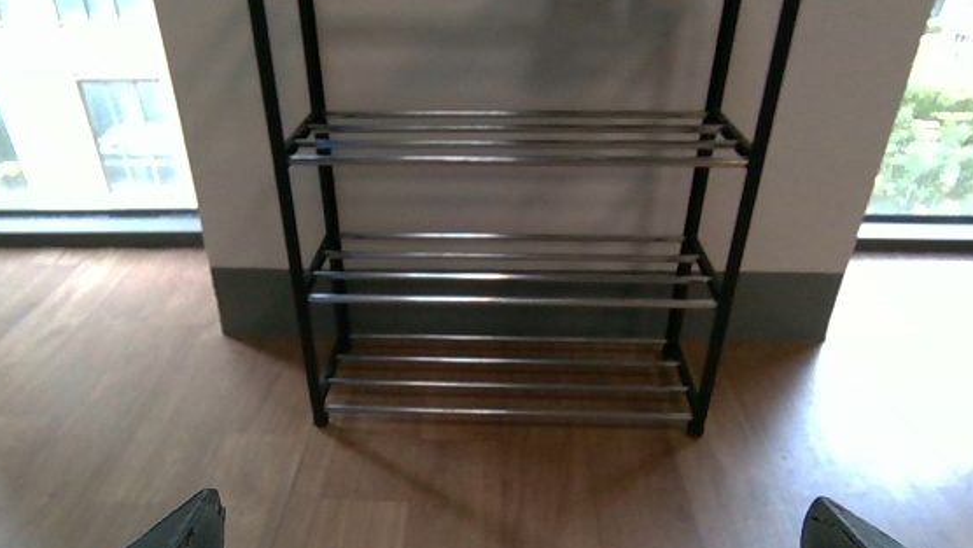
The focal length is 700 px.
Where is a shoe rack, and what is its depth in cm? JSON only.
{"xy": [501, 380], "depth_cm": 101.9}
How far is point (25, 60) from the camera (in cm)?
135.3
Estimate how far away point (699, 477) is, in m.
0.842
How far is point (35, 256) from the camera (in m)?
1.396
